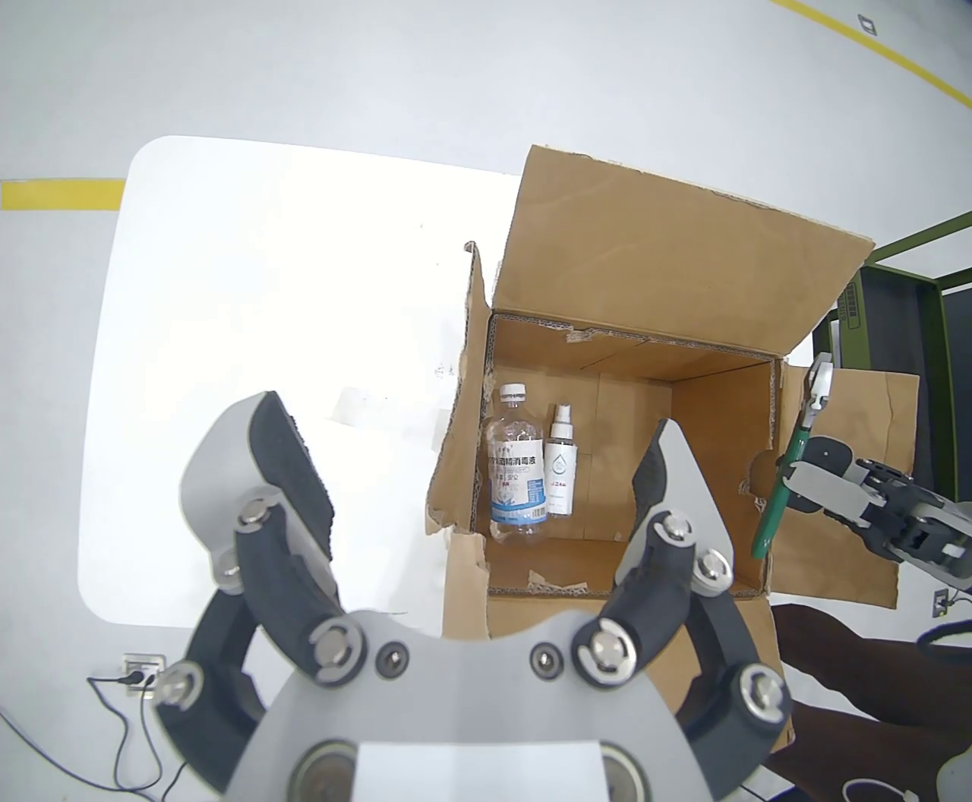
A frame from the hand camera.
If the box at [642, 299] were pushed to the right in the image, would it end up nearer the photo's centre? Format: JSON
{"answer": "no"}
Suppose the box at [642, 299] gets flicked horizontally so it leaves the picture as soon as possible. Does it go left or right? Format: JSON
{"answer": "right"}
